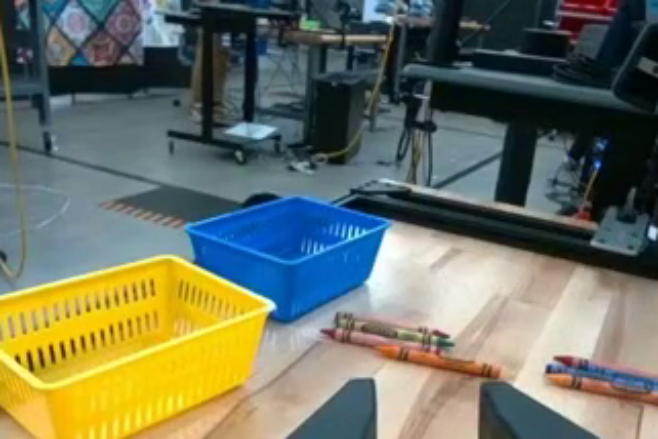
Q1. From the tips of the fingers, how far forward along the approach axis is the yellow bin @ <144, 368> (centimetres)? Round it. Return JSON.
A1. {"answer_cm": 22}

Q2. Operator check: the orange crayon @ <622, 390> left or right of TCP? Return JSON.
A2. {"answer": "right"}

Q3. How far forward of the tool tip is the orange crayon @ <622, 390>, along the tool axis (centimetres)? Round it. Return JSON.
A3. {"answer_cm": 32}

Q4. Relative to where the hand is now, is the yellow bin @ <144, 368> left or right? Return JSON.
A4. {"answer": "left"}

